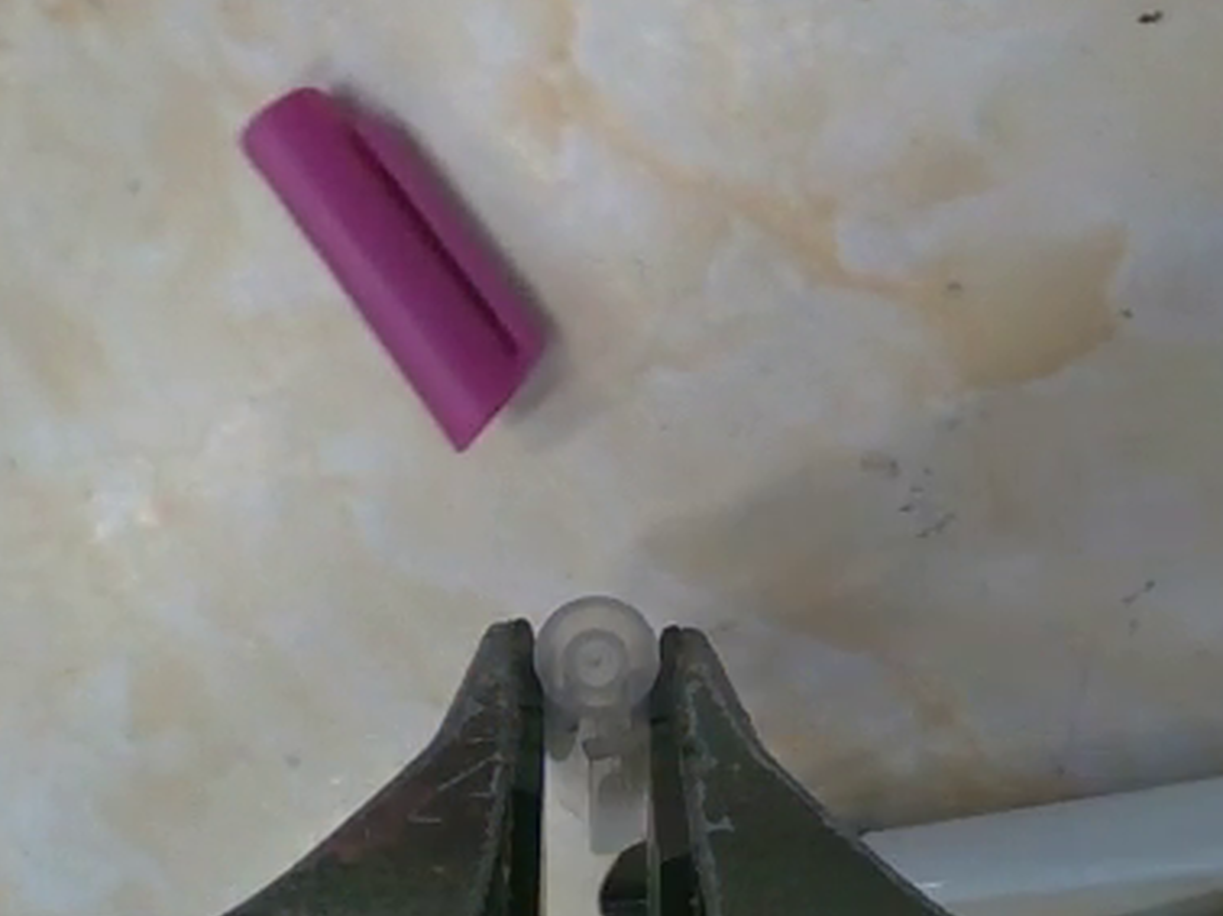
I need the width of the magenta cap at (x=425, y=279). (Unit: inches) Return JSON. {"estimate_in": 0.6}
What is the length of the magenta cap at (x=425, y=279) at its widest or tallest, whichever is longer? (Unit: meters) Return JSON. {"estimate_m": 0.040}
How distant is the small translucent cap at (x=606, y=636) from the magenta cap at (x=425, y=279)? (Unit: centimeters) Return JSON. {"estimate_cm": 4.4}
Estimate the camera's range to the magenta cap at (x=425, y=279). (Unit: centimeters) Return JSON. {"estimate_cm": 15.2}
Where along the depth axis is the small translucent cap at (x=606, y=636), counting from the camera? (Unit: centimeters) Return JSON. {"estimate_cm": 15.9}
